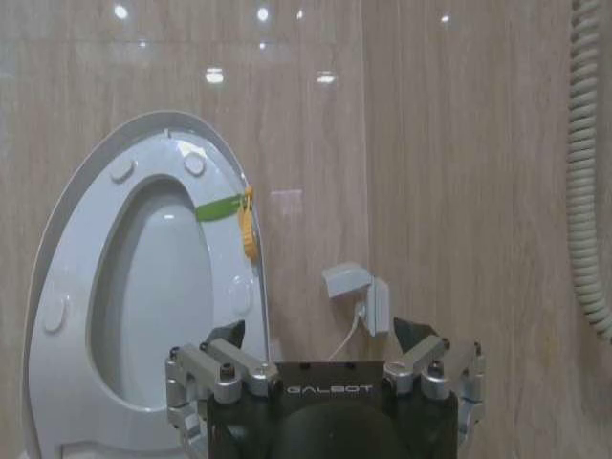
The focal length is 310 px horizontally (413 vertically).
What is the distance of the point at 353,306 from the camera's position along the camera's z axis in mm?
860

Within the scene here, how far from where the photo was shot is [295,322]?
85.4 centimetres

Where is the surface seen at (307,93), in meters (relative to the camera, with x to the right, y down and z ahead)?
(-0.003, -0.307, 0.889)

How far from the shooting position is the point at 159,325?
56.6cm

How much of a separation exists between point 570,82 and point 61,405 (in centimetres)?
72.0

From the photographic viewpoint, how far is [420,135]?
0.612m

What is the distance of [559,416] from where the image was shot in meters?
0.319

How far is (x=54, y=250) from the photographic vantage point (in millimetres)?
529

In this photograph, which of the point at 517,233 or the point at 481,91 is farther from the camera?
the point at 481,91

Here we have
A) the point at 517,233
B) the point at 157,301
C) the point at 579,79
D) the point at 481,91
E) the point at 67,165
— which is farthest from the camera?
the point at 67,165

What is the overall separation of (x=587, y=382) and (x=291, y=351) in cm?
65.6

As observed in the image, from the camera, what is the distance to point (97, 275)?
520 millimetres

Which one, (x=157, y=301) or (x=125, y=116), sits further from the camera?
(x=125, y=116)

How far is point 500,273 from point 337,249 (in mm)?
502

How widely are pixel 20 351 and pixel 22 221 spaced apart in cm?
24.5

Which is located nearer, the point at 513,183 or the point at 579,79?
the point at 579,79

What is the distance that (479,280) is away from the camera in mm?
442

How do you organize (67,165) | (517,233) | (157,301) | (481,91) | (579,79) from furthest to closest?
(67,165) → (157,301) → (481,91) → (517,233) → (579,79)

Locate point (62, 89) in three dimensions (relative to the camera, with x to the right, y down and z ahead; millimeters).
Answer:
(-649, -288, 807)

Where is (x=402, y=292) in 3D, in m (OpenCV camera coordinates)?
(0.215, 0.098, 0.710)

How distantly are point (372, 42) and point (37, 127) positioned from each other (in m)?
0.908

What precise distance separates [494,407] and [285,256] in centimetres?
56.3

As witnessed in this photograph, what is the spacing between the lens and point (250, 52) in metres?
0.874
